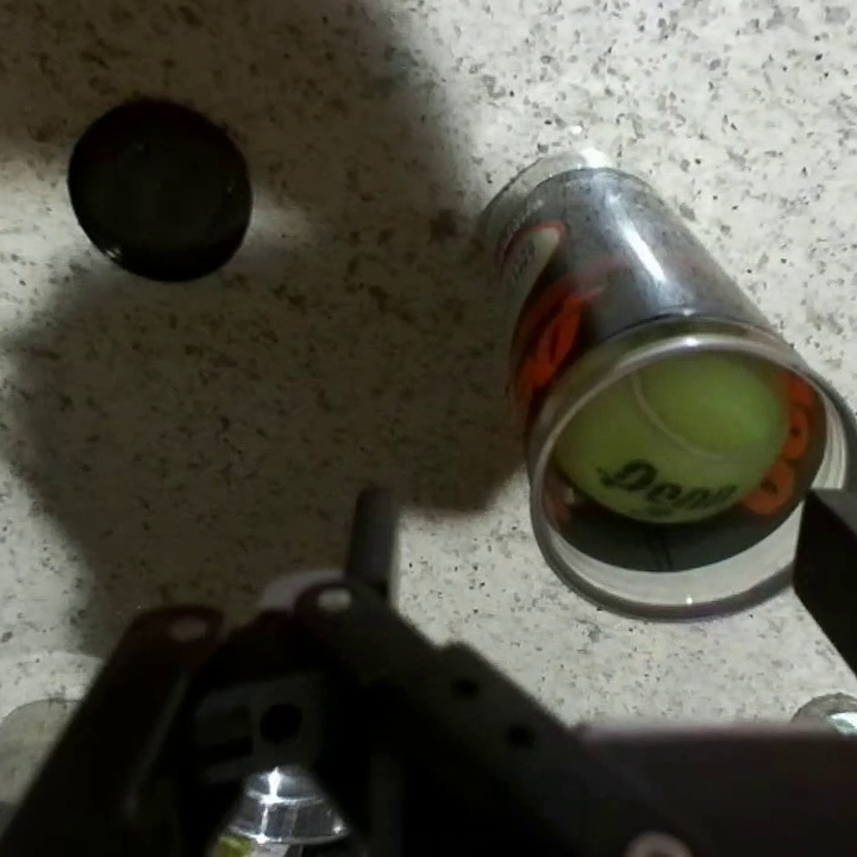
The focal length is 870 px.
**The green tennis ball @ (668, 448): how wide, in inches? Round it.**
2 in

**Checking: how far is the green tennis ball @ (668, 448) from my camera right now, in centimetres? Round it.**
22 cm

